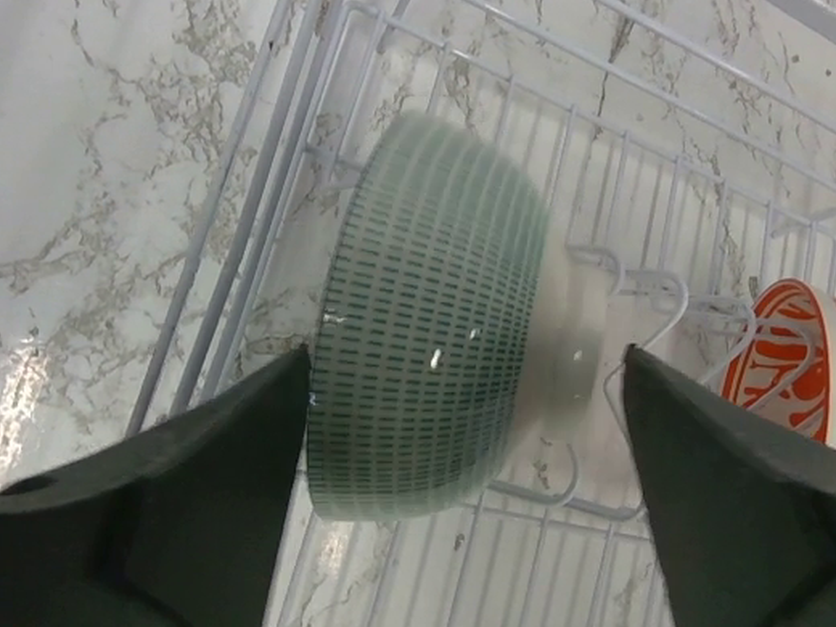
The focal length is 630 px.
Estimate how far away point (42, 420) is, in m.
0.205
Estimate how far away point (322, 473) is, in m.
0.133
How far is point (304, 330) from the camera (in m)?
0.240
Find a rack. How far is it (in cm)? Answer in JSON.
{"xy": [534, 573], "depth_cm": 26.4}
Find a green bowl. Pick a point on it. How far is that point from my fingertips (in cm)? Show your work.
Where the fingertips would meet: pixel (464, 365), depth ≈ 14.9 cm
Green bowl: pixel (434, 269), depth ≈ 13.3 cm
Ahead = object depth - fingertip depth = 13.3 - 14.9 = -1.6 cm
Right of the fingertips ≈ -0.6 cm
Down from the fingertips ≈ -2.3 cm
Total distance = √(ahead² + right² + down²) = √((-1.6)² + (-0.6)² + (-2.3)²) = 2.9 cm
